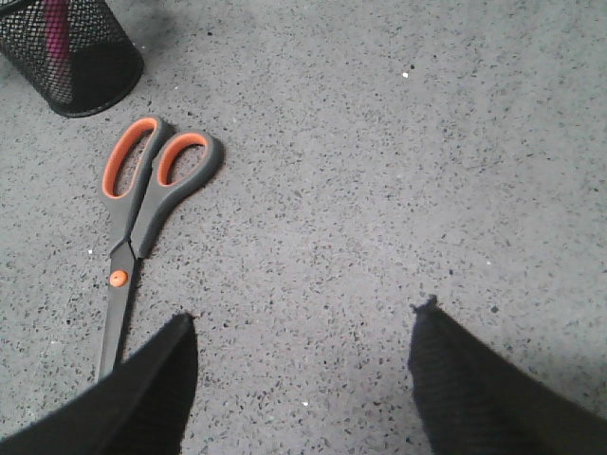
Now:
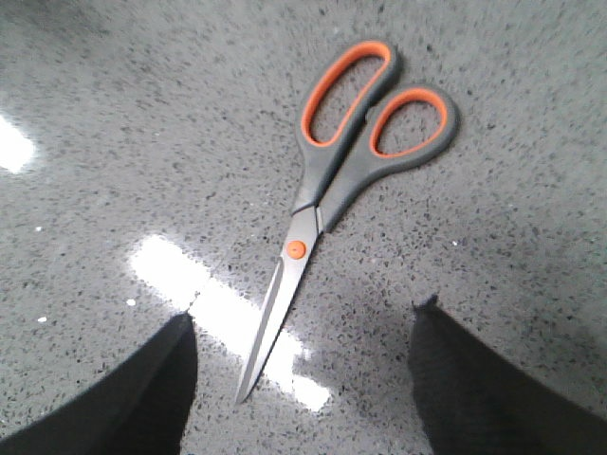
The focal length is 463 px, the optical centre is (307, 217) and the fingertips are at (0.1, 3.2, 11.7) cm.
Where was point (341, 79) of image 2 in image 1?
[132, 153]
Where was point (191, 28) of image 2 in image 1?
[8, 166]
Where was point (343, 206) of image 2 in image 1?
[151, 231]
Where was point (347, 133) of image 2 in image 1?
[139, 180]
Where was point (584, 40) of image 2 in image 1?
[288, 74]
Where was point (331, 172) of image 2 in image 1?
[133, 210]
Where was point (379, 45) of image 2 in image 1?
[147, 118]
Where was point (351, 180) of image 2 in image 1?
[151, 210]
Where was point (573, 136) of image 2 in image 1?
[300, 128]
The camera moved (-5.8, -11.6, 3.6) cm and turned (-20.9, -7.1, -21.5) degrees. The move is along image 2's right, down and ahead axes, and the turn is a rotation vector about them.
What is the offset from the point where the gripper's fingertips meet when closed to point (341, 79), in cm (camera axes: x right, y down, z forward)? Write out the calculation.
Same point in image 1: (132, 153)
Lens distortion: small
With the camera's turn undone = (132, 153) rotated by (20.9, 7.1, 21.5) degrees = (246, -87)
Shift in y = -87 - 79 = -166 px
Pixels from centre = -87 - 217 = -304 px
Depth = (focal length × move down - pixels from centre × move ahead) / shift = (463 × (-11.6) - (-304) × 3.6) / (-166) = (-5370.8 - (-1094.4)) / (-166) = -4276.4 / (-166) = 25.8 cm
Right of the camera = (x - centre x) × depth / focal length = (341 - 307) × 25.8 / 463 = 1.9 cm
Down from the camera = (y - centre y) × depth / focal length = (79 - 217) × 25.8 / 463 = -7.7 cm
Offset = (right, down, depth) - fingertips = (1.9, -7.7, 25.8) - (0.1, 3.2, 11.7) = (1.8, -10.9, 14.1) cm
If I closed now, would that point be between the fingertips? no
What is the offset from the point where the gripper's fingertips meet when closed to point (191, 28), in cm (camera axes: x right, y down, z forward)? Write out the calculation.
Same point in image 1: (8, 166)
Lens distortion: small
With the camera's turn undone = (8, 166) rotated by (20.9, 7.1, 21.5) degrees = (118, -118)
Shift in y = -118 - 28 = -146 px
Pixels from centre = -118 - 217 = -335 px
Depth = (focal length × move down - pixels from centre × move ahead) / shift = (463 × (-11.6) - (-335) × 3.6) / (-146) = (-5370.8 - (-1206)) / (-146) = -4164.8 / (-146) = 28.5 cm
Right of the camera = (x - centre x) × depth / focal length = (191 - 307) × 28.5 / 463 = -7.1 cm
Down from the camera = (y - centre y) × depth / focal length = (28 - 217) × 28.5 / 463 = -11.6 cm
Offset = (right, down, depth) - fingertips = (-7.1, -11.6, 28.5) - (0.1, 3.2, 11.7) = (-7.2, -14.8, 16.8) cm
If I closed now, would that point be between the fingertips? no
